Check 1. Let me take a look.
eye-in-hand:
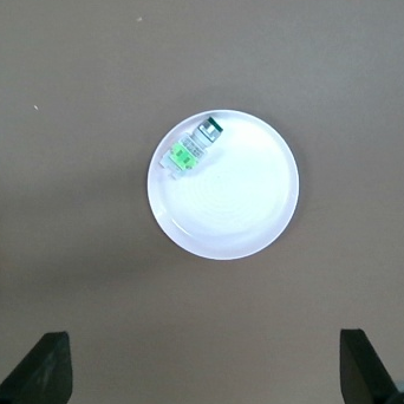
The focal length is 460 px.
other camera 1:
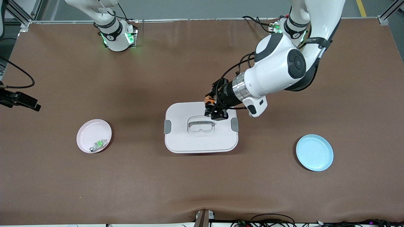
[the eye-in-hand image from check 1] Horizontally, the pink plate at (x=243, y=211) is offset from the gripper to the right.
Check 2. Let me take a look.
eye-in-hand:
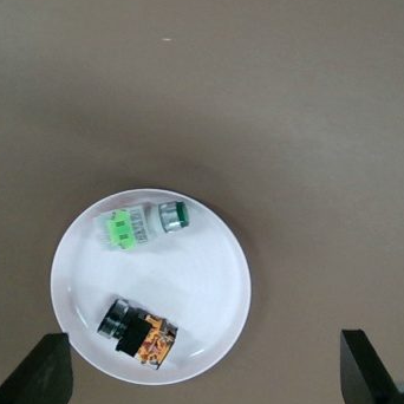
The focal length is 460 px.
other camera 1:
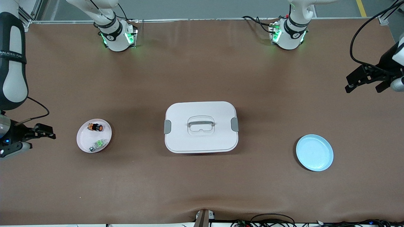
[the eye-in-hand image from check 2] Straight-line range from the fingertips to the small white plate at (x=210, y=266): 11 inches.
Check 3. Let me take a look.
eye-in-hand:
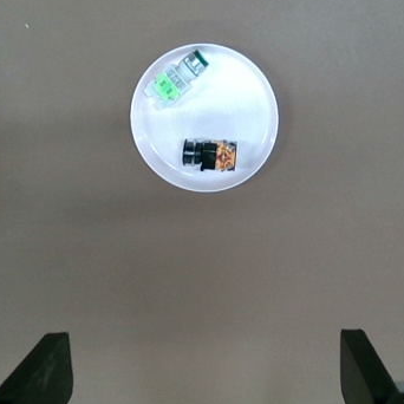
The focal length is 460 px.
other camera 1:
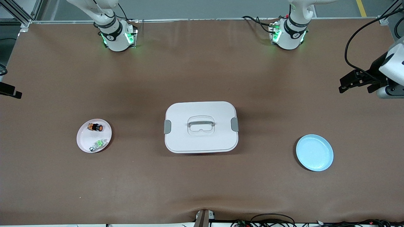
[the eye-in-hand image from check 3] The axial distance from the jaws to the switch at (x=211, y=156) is 16 inches.
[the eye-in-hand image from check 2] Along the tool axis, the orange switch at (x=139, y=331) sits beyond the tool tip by 9 inches.
